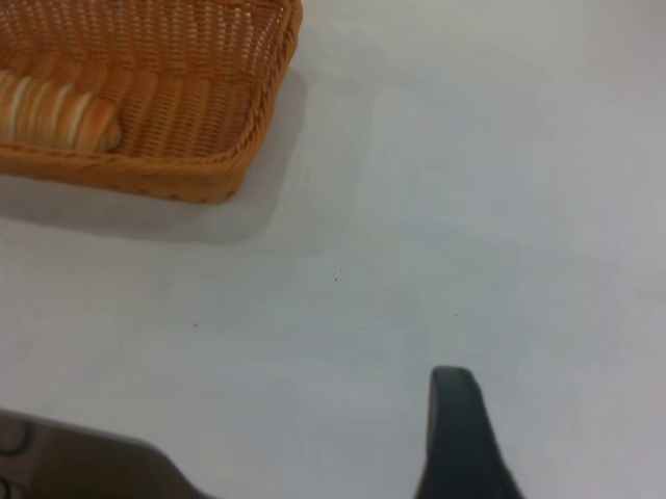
(1) Estimate the distance from the camera to the bread. Answer in a sentence.
Solution: The image puts the bread at a depth of 47.4 centimetres.
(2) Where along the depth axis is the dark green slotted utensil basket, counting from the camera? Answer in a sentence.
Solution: I can't see the dark green slotted utensil basket here.
(3) basket visible? Return a boolean.
Solution: true
